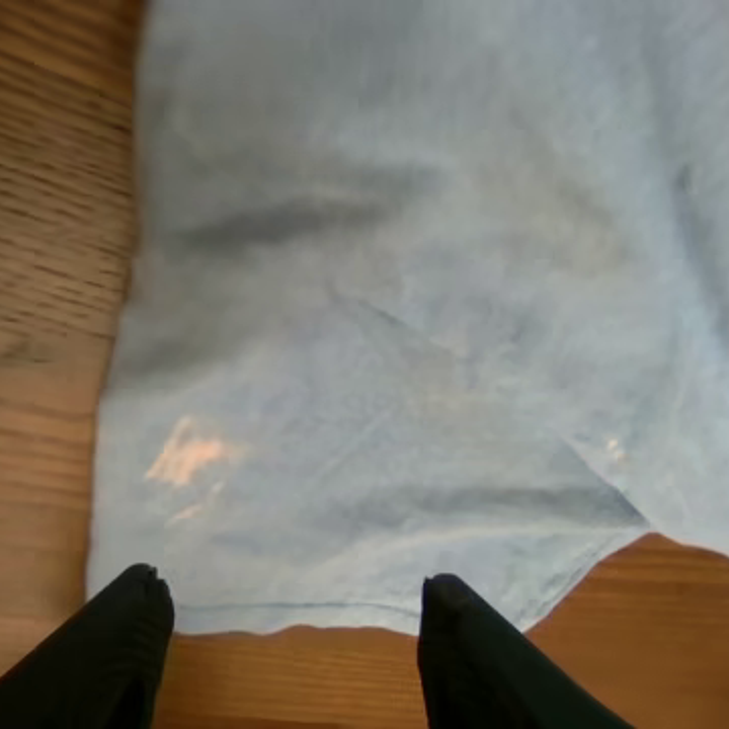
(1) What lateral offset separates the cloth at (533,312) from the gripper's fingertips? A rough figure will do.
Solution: Right 6 cm
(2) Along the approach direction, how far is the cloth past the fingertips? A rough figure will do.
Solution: 9 cm
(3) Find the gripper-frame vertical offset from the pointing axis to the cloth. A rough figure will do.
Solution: Up 1 cm
